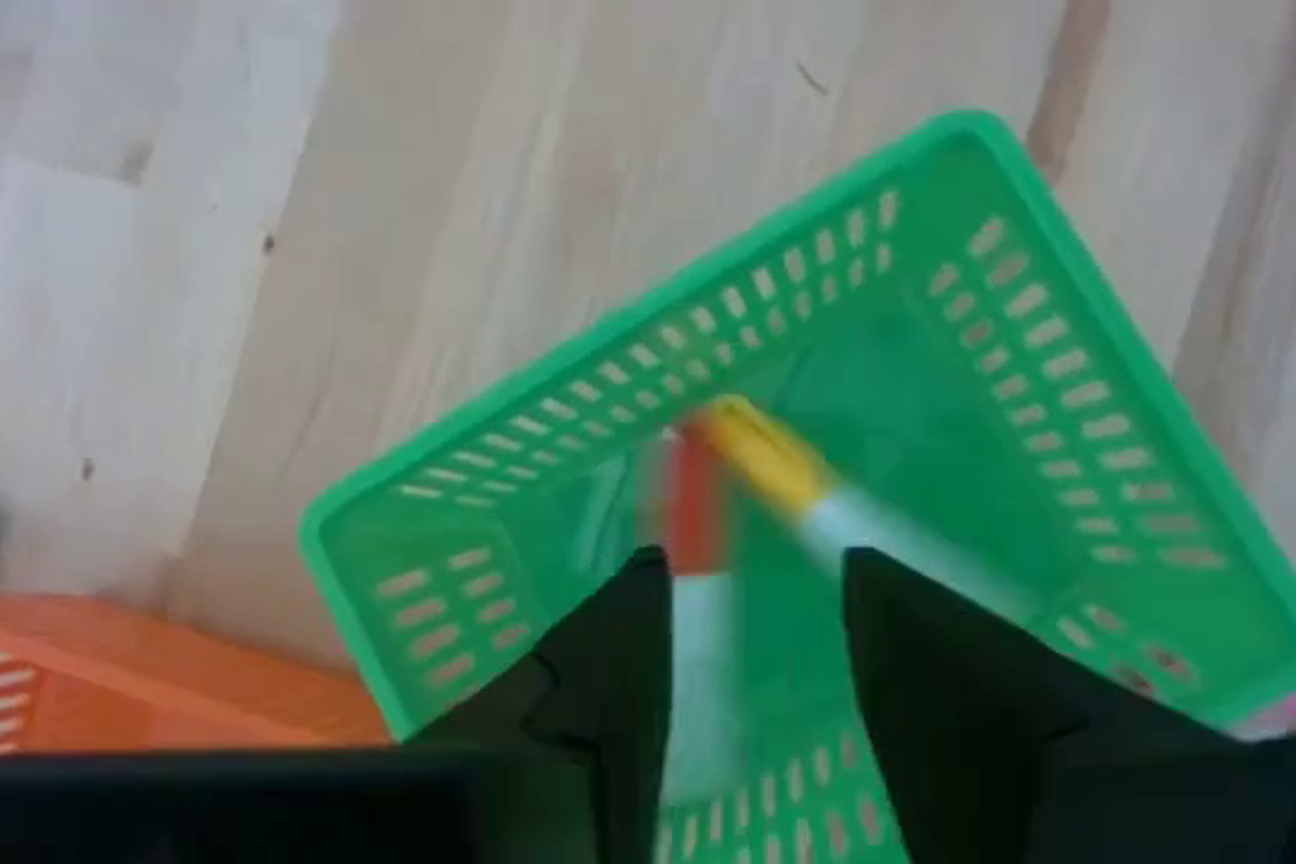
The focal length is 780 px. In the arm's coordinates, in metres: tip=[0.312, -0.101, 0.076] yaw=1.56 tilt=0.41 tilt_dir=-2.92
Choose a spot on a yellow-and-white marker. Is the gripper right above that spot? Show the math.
Yellow-and-white marker: pixel (805, 490)
Where the gripper would land: (753, 532)
Error right in the image ≈ 0.012 m
Error up in the image ≈ 0.011 m
Image right, in the arm's axes = (cos(yaw), sin(yaw)) = (cos(1.56), sin(1.56)) = (0.011, 1.000)
Image up, in the arm's axes = (-sin(yaw), cos(yaw)) = (-1.000, 0.011)
Move = error right * image right + error up * image up = 0.012 * (0.011, 1.000) + 0.011 * (-1.000, 0.011) = (-0.011, 0.012) m
Target = tip + move = (0.312, -0.101) + (-0.011, 0.012) = (0.301, -0.089) m
Distance to move = sqrt((-0.011)^2 + 0.012^2) = 0.016 m
Lined up (within 0.02 m)? 0.016 < 0.02, so yes
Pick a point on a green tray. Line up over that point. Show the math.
Green tray: pixel (1107, 490)
Where the gripper would land: (753, 532)
Error right in the image ≈ 0.073 m
Error up in the image ≈ 0.011 m
Image right, in the arm's axes = (cos(yaw), sin(yaw)) = (cos(1.56), sin(1.56)) = (0.011, 1.000)
Image up, in the arm's axes = (-sin(yaw), cos(yaw)) = (-1.000, 0.011)
Move = error right * image right + error up * image up = 0.073 * (0.011, 1.000) + 0.011 * (-1.000, 0.011) = (-0.010, 0.073) m
Target = tip + move = (0.312, -0.101) + (-0.010, 0.073) = (0.302, -0.028) m
Distance to move = sqrt((-0.010)^2 + 0.073^2) = 0.074 m
Lined up already (within 0.02 m)? 0.074 >= 0.02, so no
